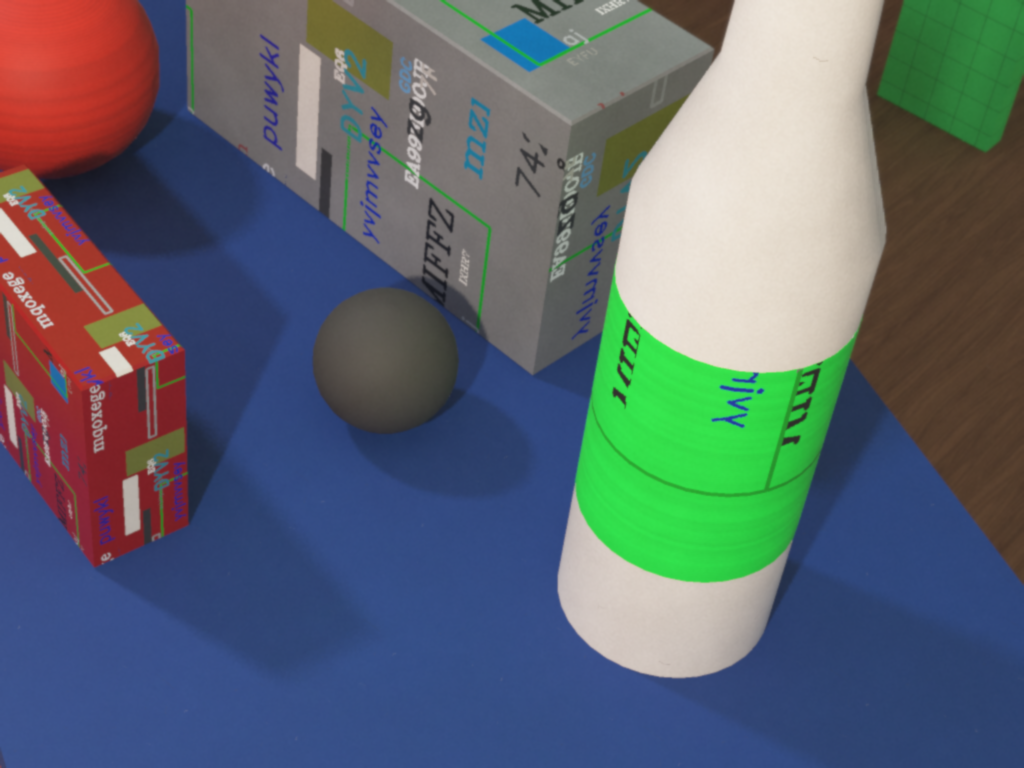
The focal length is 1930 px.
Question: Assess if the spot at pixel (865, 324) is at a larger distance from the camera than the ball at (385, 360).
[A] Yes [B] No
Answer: [A] Yes

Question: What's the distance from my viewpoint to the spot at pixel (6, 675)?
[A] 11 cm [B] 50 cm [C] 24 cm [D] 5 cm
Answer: [B] 50 cm

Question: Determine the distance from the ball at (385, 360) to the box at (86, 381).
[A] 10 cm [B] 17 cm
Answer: [A] 10 cm

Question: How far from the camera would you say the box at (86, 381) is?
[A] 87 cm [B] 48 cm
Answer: [B] 48 cm

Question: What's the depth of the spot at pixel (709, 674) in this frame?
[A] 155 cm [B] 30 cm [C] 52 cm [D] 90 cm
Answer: [C] 52 cm

